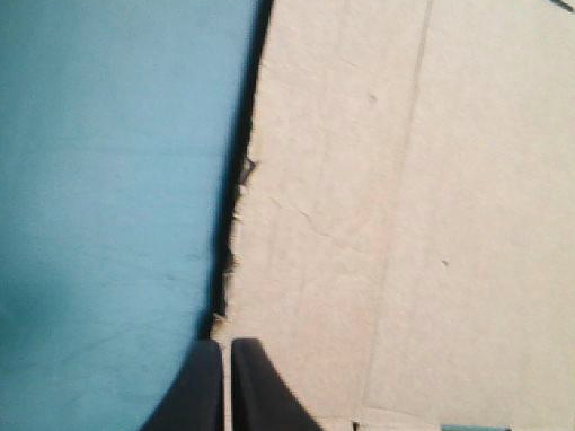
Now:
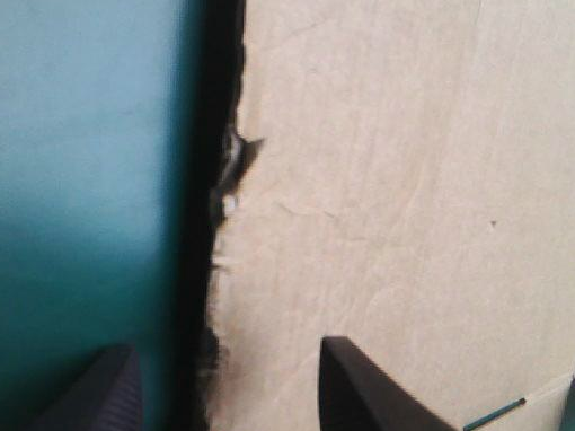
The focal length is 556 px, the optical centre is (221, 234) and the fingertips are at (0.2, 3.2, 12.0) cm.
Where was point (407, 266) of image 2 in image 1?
[367, 267]
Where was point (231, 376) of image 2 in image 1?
[241, 280]
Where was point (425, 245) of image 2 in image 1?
[382, 259]
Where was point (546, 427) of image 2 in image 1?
out of view
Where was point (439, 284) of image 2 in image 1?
[398, 292]
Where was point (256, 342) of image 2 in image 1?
[256, 267]
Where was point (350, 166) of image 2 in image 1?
[317, 191]
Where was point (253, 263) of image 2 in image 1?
[255, 223]
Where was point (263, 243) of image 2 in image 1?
[262, 215]
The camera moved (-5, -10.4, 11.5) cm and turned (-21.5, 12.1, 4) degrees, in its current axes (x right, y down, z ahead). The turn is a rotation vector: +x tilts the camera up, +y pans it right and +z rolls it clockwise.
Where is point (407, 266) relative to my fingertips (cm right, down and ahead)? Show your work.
Same point in image 1: (367, 267)
Lens distortion: small
Corrected for the turn = (367, 267) rotated by (21.5, -12.1, -4) degrees = (244, 47)
Shift in y = 47 - 266 = -219 px
Pixels from centre = 47 - 234 = -187 px
Depth = (focal length * move down - pixels from centre * move ahead) / shift = (556 * (-10.4) - (-187) * 11.5) / (-219) = (-5782.4 - (-2150.5)) / (-219) = -3631.9 / (-219) = 16.6 cm
Right of the camera = (x - centre x) * depth / focal length = (407 - 221) * 16.6 / 556 = 5.6 cm
Down from the camera = (y - centre y) * depth / focal length = (266 - 234) * 16.6 / 556 = 1.0 cm
Offset = (right, down, depth) - fingertips = (5.6, 1.0, 16.6) - (0.2, 3.2, 12.0) = (5.4, -2.2, 4.6) cm
Between the fingers? no
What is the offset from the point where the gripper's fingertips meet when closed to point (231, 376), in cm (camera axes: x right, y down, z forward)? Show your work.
Same point in image 1: (241, 280)
Lens distortion: small
Corrected for the turn = (241, 280) rotated by (21.5, -12.1, -4) degrees = (115, 68)
Shift in y = 68 - 376 = -308 px
Pixels from centre = 68 - 234 = -166 px
Depth = (focal length * move down - pixels from centre * move ahead) / shift = (556 * (-10.4) - (-166) * 11.5) / (-308) = (-5782.4 - (-1909)) / (-308) = -3873.4 / (-308) = 12.6 cm
Right of the camera = (x - centre x) * depth / focal length = (231 - 221) * 12.6 / 556 = 0.2 cm
Down from the camera = (y - centre y) * depth / focal length = (376 - 234) * 12.6 / 556 = 3.2 cm
Offset = (right, down, depth) - fingertips = (0.2, 3.2, 12.6) - (0.2, 3.2, 12.0) = (0.0, 0.0, 0.6) cm
Between the fingers? maybe
